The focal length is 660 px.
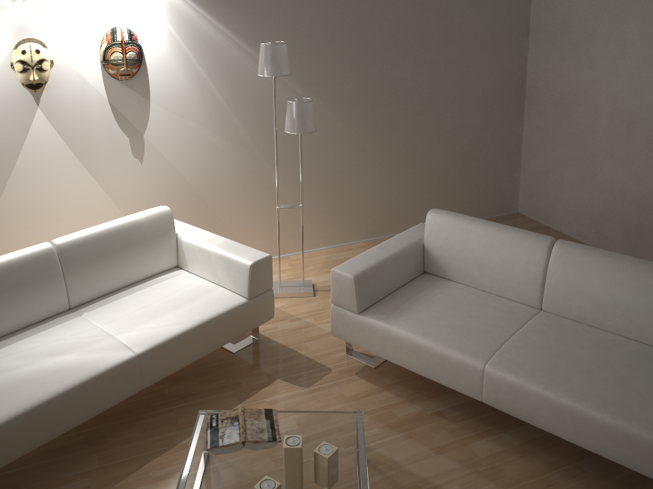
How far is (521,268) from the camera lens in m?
3.46

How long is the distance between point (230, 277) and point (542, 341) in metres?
1.61

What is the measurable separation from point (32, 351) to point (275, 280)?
73.5 inches

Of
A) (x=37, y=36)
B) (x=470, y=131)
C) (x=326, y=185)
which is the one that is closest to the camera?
(x=37, y=36)

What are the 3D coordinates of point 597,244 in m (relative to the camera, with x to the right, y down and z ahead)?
(2.06, -0.01, 5.12)

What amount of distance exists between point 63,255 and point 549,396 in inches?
94.3

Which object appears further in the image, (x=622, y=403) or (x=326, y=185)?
(x=326, y=185)

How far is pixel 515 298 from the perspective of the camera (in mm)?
3515

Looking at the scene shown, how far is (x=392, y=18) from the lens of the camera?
4687 mm

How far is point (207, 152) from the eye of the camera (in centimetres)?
447

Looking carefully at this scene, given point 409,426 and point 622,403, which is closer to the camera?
point 622,403

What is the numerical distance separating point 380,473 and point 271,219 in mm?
2291

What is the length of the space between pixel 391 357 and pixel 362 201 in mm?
1978

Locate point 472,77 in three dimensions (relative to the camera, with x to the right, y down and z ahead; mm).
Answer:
(1176, -1338, 5171)

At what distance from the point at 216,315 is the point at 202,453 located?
86 cm

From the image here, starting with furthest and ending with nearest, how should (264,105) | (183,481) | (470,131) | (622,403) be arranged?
(470,131) > (264,105) > (622,403) > (183,481)

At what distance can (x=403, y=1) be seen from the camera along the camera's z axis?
4.68 meters

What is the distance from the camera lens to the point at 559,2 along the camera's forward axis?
193 inches

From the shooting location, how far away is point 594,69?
4747 millimetres

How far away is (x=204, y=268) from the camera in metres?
3.78

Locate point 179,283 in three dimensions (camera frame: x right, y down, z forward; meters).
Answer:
(-0.82, 0.21, 3.72)

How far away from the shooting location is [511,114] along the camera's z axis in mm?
5469

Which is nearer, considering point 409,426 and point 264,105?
point 409,426
